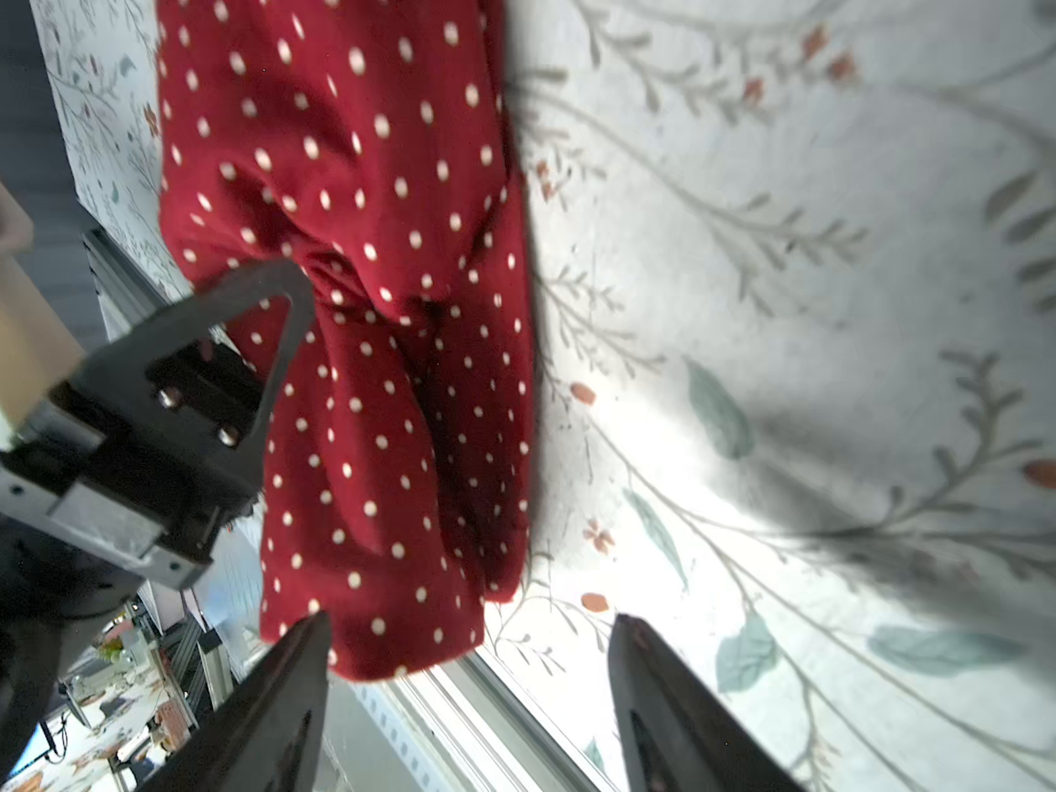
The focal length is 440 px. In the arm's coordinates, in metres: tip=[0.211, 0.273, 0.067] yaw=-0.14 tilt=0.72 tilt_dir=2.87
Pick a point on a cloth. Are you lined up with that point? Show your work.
Cloth: pixel (337, 133)
Where the gripper would land if lowered vertically: (608, 507)
Error right in the image ≈ -0.067 m
Error up in the image ≈ 0.097 m
Image right, in the arm's axes = (cos(yaw), sin(yaw)) = (cos(-0.14), sin(-0.14)) = (0.990, -0.140)
Image up, in the arm's axes = (-sin(yaw), cos(yaw)) = (0.140, 0.990)
Move = error right × image right + error up × image up = -0.067 × (0.990, -0.140) + 0.097 × (0.140, 0.990) = (-0.053, 0.105) m
New position = tip + move = (0.211, 0.273) + (-0.053, 0.105) = (0.158, 0.378) m
Length of the move = √((-0.053)² + 0.105²) = 0.118 m
Lined up (within 0.02 m)? 0.118 ≥ 0.02, so no
